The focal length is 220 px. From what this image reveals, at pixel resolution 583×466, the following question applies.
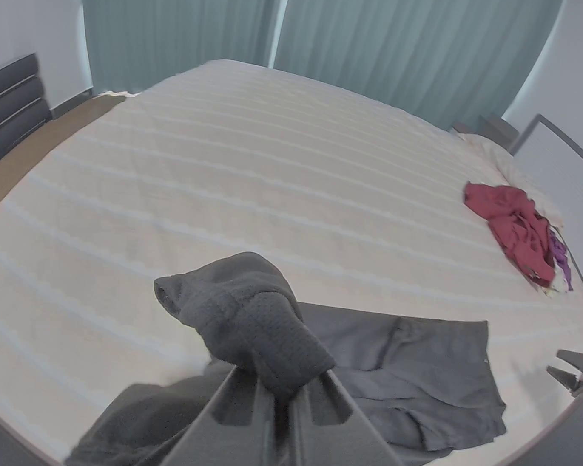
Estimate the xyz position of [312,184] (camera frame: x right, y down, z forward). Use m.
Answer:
(0.040, -0.094, 0.417)

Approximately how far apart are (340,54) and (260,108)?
998 millimetres

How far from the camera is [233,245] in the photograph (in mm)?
293

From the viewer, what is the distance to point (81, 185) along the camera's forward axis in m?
0.28

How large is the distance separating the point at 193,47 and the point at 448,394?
78.58 inches

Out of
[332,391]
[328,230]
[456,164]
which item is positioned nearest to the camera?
[332,391]

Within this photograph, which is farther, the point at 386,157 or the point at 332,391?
the point at 386,157

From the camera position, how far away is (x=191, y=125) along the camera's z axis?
0.46m

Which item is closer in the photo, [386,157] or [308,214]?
[308,214]

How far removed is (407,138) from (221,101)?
2.195ft

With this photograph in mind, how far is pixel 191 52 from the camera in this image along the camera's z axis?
1.19 metres

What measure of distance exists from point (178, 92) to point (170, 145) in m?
0.33

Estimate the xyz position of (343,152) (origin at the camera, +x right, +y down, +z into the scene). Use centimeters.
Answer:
(13.3, -20.3, 52.9)

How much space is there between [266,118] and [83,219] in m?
0.49

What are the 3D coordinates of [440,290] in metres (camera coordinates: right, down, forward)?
(0.257, 0.101, 0.335)

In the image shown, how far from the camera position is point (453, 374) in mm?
233

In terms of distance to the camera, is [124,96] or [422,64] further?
[124,96]

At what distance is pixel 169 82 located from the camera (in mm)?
616

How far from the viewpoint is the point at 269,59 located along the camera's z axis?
1200 mm

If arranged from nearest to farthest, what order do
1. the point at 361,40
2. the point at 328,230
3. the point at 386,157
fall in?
the point at 328,230
the point at 386,157
the point at 361,40

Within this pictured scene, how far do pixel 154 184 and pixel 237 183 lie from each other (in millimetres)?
141

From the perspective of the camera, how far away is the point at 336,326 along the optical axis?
0.24 meters

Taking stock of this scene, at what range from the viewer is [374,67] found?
1.14 metres
